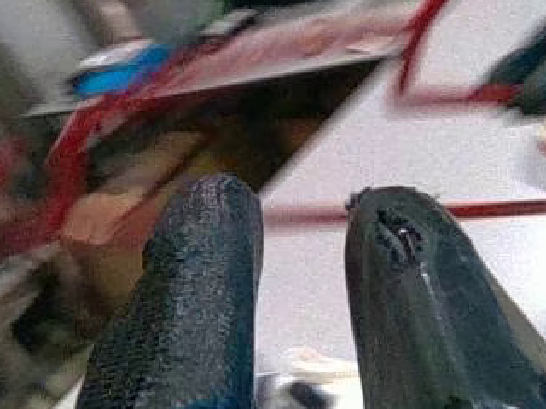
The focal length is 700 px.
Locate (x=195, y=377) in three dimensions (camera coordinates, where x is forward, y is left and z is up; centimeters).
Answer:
(6.2, 0.7, -1.5)

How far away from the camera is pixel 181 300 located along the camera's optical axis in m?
0.07

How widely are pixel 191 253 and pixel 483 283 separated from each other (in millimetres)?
31

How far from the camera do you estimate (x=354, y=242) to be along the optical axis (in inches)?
3.63

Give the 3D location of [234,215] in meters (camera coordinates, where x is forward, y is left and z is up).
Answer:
(0.084, 0.005, -0.001)

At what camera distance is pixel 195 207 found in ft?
0.28

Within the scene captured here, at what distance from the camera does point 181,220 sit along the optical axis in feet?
0.27

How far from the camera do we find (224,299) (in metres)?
0.07

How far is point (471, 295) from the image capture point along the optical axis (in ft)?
0.23

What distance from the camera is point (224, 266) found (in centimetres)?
7.5

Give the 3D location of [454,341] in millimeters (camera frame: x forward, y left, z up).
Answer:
(66, -17, -13)

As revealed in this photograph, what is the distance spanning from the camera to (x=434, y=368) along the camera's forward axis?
0.213ft

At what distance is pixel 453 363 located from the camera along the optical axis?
2.53 inches

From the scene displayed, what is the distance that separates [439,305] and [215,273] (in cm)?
2.3
